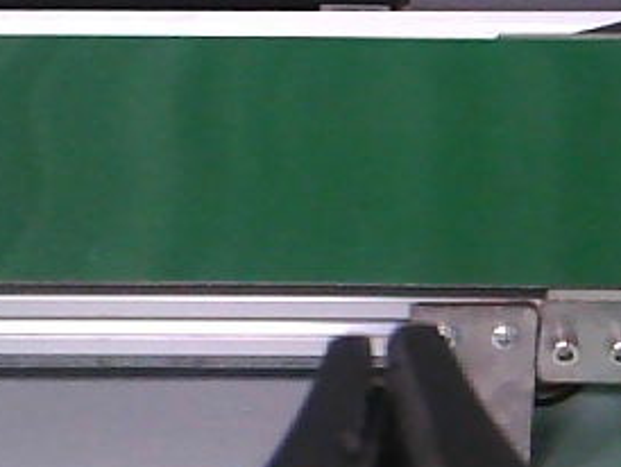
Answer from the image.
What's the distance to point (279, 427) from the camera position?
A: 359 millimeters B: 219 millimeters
A
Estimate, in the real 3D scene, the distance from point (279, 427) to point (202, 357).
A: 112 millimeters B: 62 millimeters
B
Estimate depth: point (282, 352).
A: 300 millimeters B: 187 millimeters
A
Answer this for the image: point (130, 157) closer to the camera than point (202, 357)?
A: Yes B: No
B
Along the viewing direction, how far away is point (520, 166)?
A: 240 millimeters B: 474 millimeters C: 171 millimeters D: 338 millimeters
D
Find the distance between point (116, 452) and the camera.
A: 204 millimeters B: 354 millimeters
B
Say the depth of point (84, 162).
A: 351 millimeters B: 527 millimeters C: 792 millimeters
A
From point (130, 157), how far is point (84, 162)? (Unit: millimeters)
14 millimeters
